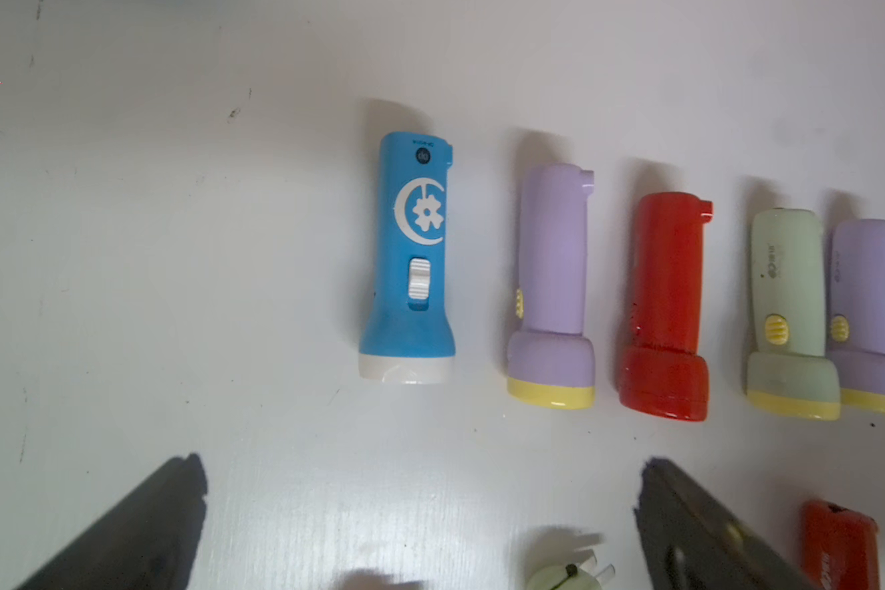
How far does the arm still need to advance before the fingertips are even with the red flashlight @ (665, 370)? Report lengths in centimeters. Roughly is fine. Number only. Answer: 13
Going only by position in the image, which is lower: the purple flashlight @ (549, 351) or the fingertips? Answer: the fingertips
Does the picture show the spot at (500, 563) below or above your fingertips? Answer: below
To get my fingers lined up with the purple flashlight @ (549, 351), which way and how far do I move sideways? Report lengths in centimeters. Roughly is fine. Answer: right: 7
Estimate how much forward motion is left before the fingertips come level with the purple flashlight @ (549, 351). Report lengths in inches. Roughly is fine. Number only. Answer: 5
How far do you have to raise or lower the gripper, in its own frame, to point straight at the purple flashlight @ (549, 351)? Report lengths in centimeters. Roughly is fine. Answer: down: 7
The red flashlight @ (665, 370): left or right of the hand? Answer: right
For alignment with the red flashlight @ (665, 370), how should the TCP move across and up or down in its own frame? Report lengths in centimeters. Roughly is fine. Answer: right: 14, down: 9
